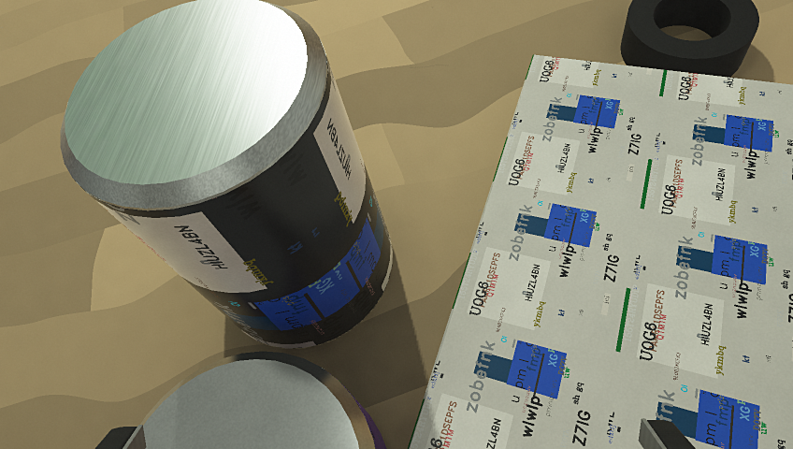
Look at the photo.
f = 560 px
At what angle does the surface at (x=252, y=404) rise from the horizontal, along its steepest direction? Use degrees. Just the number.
0

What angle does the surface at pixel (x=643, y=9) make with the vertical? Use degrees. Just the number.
90

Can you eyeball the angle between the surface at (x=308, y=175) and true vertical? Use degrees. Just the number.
0

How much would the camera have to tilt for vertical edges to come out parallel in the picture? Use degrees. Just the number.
58

